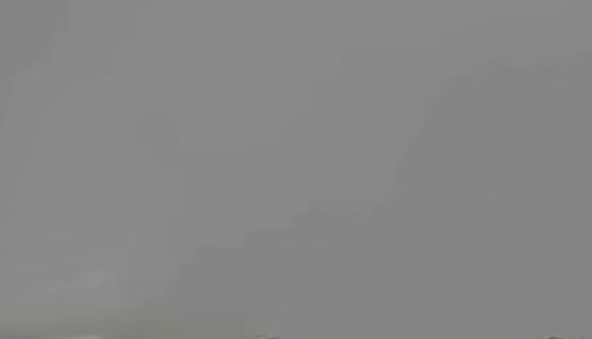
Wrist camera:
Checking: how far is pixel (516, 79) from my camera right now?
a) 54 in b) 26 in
b)
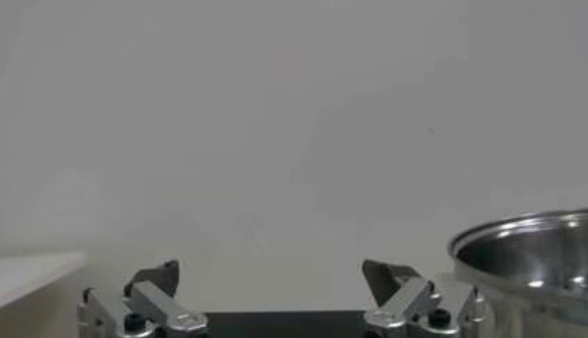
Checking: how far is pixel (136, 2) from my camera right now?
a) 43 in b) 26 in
b)
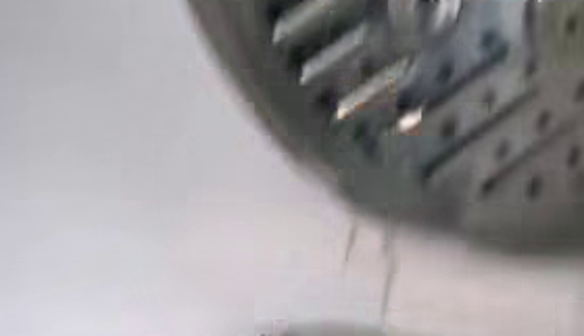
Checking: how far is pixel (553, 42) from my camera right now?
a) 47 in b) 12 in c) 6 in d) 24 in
b)
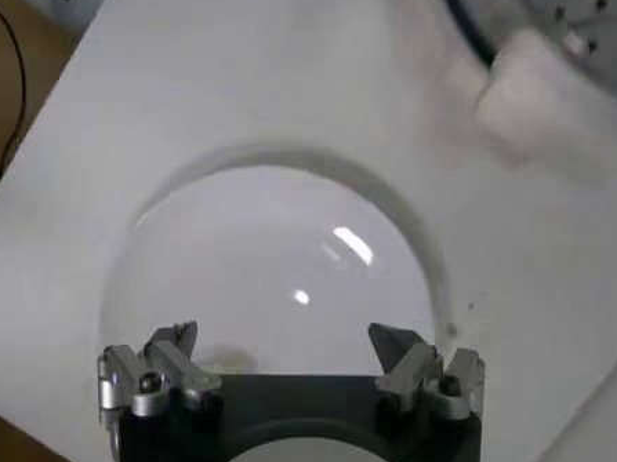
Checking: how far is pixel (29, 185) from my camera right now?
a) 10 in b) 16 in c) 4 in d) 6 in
b)
